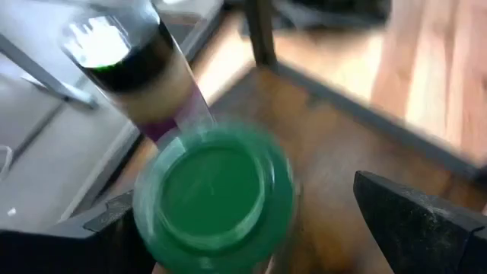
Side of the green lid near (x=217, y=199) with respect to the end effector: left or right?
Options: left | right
left
